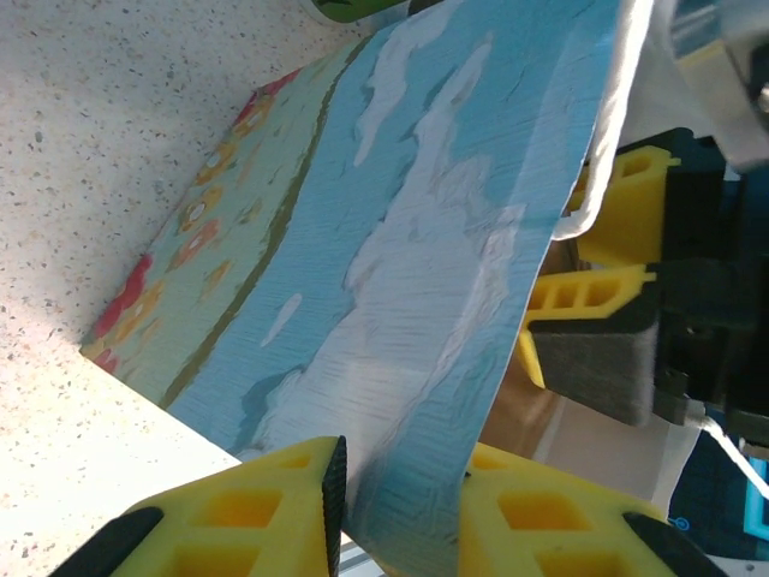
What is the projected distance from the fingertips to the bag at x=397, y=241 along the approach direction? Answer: 44 mm
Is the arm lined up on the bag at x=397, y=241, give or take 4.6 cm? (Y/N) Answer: Y
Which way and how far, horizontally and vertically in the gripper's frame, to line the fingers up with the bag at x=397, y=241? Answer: 1 mm right / 29 mm up
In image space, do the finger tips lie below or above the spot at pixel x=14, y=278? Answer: below
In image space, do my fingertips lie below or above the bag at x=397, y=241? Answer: below
